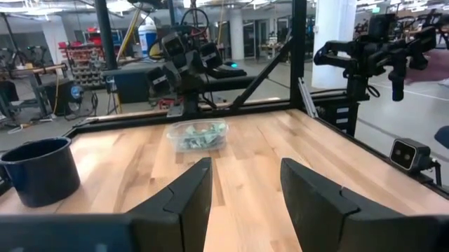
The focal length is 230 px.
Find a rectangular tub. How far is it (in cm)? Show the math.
Location: (198, 135)
Edges: (168, 137), (226, 133)
Apparent size = sqrt((226 - 168)^2 + (137 - 133)^2) = 58 px
Real size: about 11.6 cm
Depth = focal length * real size / apparent size = 230 * 11.6 / 58 = 46.0 cm
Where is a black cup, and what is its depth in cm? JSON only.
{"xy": [38, 170], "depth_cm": 31.1}
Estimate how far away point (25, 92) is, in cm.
370.8
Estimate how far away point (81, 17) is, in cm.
354.0
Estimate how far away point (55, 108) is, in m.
3.40
